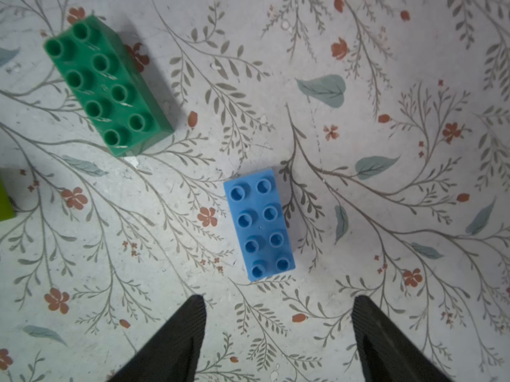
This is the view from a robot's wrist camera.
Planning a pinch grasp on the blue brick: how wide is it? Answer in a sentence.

The blue brick has a width of 3.1 cm.

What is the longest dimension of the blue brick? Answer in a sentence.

Lengthwise, the blue brick comes in at around 6.4 cm.

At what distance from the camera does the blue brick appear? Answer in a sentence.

In camera coordinates, the blue brick has a depth of 13.5 cm.

